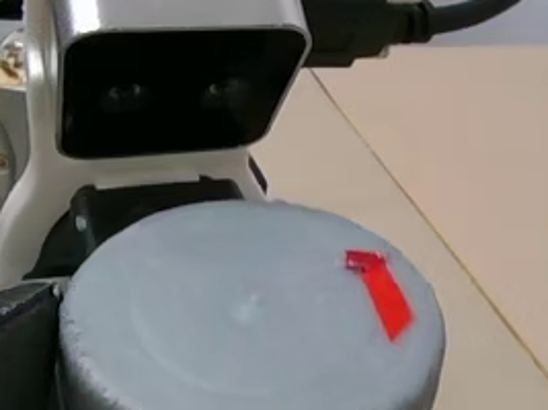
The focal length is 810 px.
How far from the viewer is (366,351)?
0.09m

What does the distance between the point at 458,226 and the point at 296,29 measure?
0.38 m

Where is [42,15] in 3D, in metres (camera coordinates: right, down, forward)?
(-0.038, -0.031, 0.134)

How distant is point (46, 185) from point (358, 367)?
97mm

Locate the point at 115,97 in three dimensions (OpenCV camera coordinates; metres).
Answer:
(-0.027, -0.018, 0.140)

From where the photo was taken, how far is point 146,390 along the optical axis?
0.279ft

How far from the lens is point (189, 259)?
105mm

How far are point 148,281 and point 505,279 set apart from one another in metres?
0.39

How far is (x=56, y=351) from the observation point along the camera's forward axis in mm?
93

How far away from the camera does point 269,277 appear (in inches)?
4.02

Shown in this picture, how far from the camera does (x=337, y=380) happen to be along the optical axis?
88 millimetres

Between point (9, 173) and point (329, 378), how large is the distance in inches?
6.74

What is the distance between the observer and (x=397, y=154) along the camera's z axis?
57.0cm

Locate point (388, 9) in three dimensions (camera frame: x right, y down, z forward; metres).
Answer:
(0.022, -0.038, 0.162)

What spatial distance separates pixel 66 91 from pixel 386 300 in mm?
68

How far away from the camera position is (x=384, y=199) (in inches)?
20.31

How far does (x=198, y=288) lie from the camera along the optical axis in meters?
0.10
